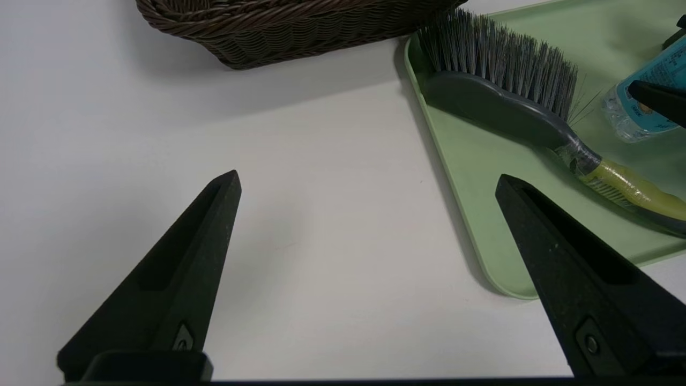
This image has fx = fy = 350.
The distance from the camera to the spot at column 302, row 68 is 33.8 cm.
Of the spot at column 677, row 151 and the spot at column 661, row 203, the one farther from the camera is the spot at column 677, row 151.
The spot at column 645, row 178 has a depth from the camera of 28.6 cm.
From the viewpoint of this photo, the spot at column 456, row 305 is 27.7 cm away.
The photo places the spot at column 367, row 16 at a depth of 28.9 cm.
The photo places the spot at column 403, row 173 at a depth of 30.9 cm.
